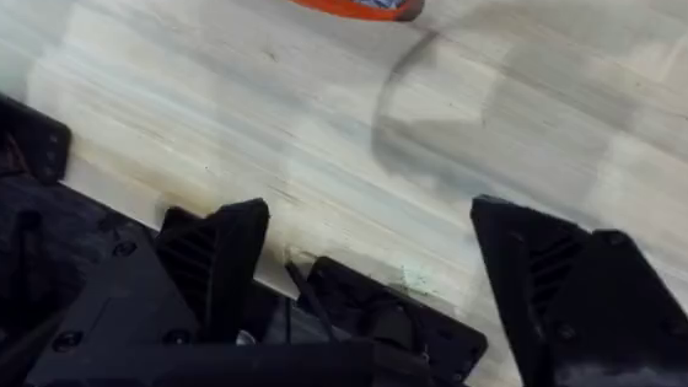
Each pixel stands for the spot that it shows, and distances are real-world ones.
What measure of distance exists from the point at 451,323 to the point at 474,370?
66mm

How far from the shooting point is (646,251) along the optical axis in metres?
0.40

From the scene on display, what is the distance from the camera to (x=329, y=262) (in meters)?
0.48

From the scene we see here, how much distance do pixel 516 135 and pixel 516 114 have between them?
0.74 inches

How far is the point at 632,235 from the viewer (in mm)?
398

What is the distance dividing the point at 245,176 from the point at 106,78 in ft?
0.56

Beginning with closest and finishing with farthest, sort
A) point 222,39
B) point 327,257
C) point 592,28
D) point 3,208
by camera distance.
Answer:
point 592,28, point 222,39, point 327,257, point 3,208

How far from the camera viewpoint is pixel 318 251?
18.88 inches

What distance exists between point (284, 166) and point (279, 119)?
4.7 cm

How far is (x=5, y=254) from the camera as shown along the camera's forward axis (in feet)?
6.06

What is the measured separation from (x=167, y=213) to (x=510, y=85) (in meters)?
0.37

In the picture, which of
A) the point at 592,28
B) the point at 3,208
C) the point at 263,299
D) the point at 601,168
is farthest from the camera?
the point at 3,208

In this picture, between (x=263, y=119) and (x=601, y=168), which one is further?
(x=263, y=119)

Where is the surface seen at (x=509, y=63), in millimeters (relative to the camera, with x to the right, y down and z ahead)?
(140, -110, 370)

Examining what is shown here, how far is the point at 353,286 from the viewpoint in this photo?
473 mm

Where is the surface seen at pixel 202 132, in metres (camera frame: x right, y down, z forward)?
(-0.143, -0.062, 0.460)

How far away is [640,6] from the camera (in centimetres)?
33.3

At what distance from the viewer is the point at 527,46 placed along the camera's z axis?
0.36 metres

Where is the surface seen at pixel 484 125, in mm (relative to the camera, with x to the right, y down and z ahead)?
(125, -60, 393)

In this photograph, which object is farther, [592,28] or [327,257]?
[327,257]

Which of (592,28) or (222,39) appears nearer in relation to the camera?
(592,28)

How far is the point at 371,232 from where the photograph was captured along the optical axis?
45.8cm

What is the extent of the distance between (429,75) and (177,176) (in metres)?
0.28
